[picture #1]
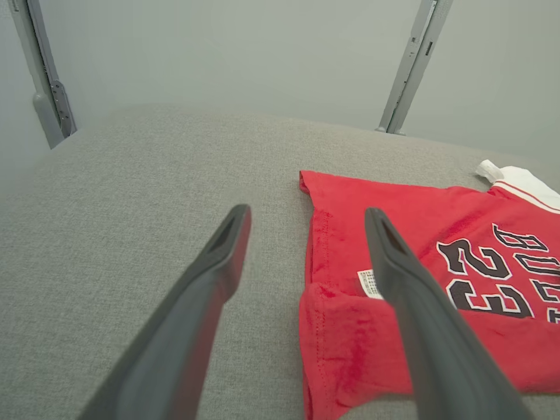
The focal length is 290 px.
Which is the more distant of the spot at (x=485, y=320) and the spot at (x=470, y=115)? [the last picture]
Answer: spot at (x=470, y=115)
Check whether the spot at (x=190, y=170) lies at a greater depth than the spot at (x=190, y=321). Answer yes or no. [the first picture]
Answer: Yes.
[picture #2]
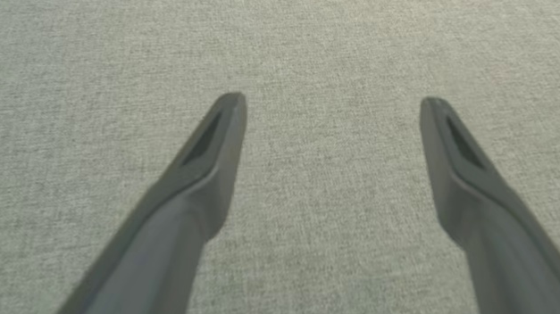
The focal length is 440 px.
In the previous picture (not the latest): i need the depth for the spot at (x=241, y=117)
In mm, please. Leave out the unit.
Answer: 481
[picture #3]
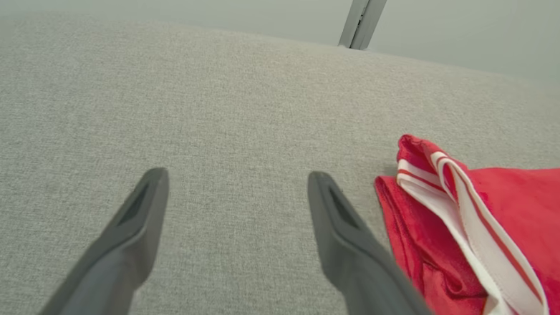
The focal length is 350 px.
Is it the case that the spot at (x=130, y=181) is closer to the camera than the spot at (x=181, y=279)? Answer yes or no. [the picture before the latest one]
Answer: No.
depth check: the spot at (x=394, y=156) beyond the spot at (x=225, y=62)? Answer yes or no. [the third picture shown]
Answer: No.
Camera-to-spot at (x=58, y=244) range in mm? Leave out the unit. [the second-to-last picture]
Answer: 158
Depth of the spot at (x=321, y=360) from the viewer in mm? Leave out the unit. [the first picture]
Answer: 188
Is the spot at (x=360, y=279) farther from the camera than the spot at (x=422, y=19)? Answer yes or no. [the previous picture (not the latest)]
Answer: No.
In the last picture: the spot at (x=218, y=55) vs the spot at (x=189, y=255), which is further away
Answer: spot at (x=218, y=55)
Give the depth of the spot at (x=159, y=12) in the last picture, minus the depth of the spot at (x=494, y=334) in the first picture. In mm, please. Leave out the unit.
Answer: 552
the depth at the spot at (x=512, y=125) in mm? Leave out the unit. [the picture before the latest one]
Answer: 190
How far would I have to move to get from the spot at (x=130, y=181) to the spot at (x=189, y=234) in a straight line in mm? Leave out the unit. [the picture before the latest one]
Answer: 101
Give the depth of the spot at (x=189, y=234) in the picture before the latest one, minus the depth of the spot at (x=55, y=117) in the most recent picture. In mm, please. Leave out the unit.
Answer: -167
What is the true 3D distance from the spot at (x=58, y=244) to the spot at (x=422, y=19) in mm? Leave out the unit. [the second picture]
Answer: 206
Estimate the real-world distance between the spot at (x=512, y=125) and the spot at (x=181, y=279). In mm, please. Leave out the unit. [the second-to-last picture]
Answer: 169
